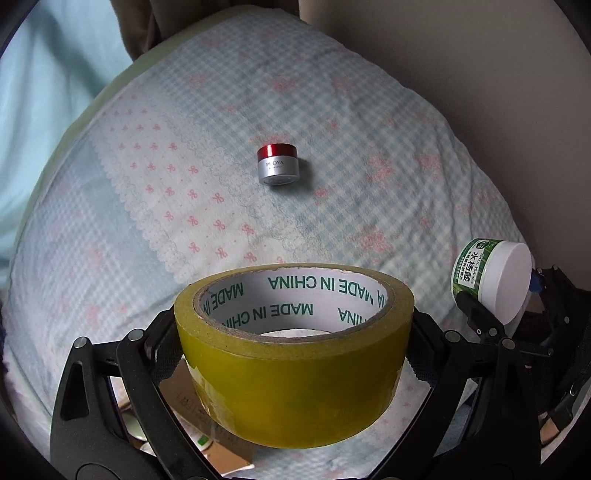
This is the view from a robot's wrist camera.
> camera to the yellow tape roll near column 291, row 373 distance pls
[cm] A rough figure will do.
5 cm
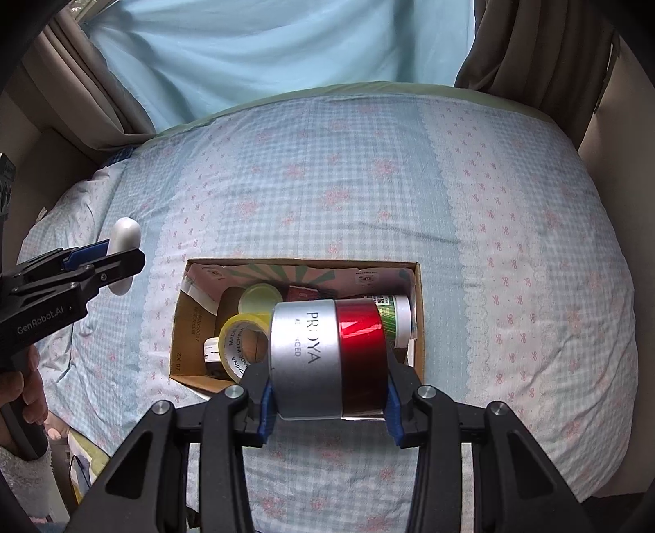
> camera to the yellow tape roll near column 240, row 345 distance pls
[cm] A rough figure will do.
33 cm
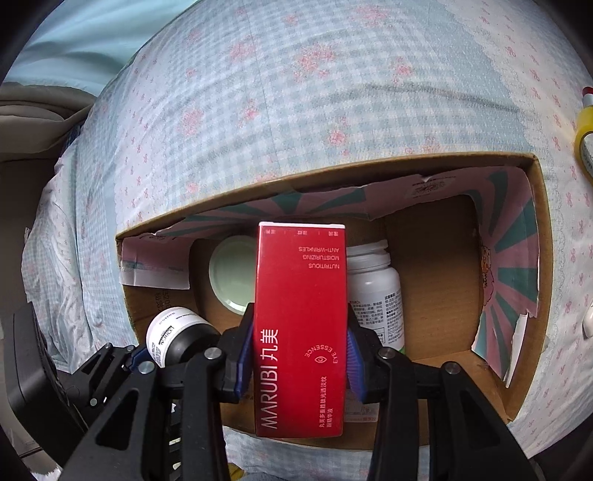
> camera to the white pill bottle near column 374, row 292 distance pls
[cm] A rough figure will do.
14 cm
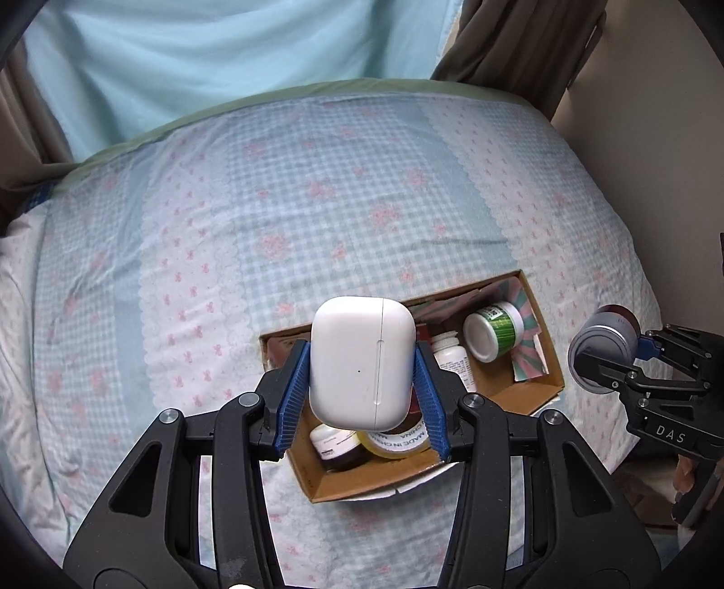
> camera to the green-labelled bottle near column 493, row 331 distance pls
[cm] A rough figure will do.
30 cm
